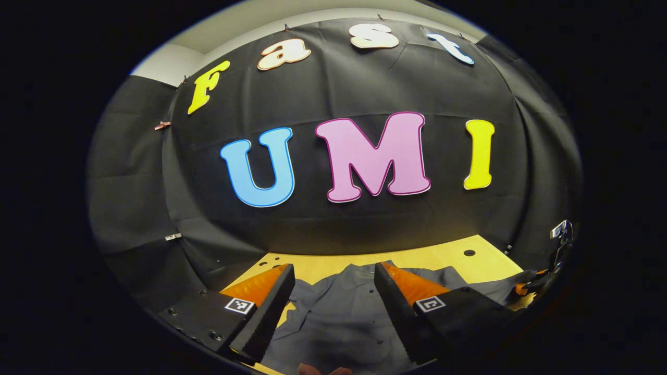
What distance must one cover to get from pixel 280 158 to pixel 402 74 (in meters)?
0.560

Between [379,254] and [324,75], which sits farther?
[379,254]

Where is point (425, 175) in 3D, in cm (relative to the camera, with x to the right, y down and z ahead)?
(31.4, -6.5, 49.8)

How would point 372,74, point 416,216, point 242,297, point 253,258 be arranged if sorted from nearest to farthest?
point 242,297 < point 372,74 < point 416,216 < point 253,258

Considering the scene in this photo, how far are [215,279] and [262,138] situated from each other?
0.844 m

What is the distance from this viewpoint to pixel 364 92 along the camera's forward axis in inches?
17.71

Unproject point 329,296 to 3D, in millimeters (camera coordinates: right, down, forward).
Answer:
(-10, 373, 432)

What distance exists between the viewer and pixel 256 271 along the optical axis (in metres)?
0.605

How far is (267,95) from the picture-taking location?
49.3 centimetres

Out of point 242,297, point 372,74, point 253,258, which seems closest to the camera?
point 242,297

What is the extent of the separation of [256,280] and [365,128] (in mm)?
514

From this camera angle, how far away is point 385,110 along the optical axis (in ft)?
1.496

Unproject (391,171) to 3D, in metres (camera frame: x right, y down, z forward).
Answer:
(0.190, -0.076, 0.517)

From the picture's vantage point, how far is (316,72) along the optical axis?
44.8cm

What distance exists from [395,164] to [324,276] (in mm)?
518

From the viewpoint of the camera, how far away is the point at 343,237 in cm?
63.5

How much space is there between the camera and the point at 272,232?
674mm

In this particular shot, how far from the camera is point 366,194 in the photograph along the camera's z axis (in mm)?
562

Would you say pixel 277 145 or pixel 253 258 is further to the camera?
pixel 253 258

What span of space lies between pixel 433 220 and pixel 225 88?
108.7cm

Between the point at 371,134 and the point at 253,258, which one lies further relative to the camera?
the point at 253,258

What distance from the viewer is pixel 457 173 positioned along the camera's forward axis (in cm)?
47.4

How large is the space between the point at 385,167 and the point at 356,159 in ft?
0.327
